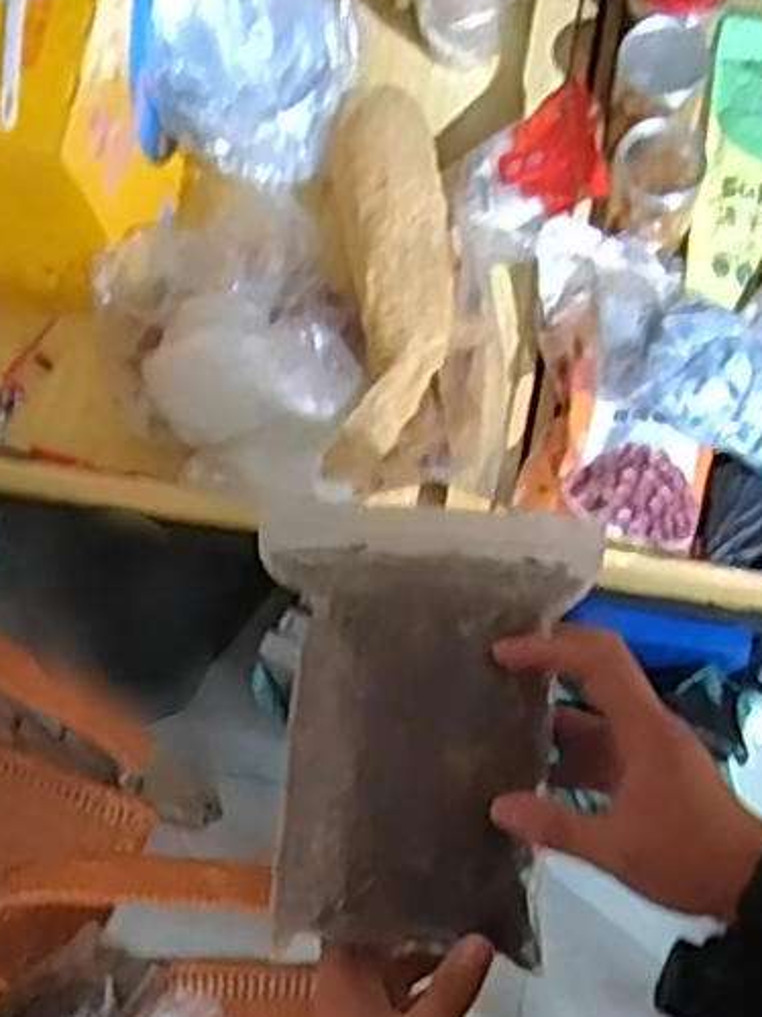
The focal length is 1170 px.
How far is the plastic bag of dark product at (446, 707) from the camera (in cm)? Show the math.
Opposite edges: (431, 508), (431, 954)
Actual size ≈ 20.4 cm
Size in pixels = 954 − 508 = 446 px
Depth = focal length × actual size ÷ size in pixels = 1170 × 20.4 ÷ 446 = 53.5 cm
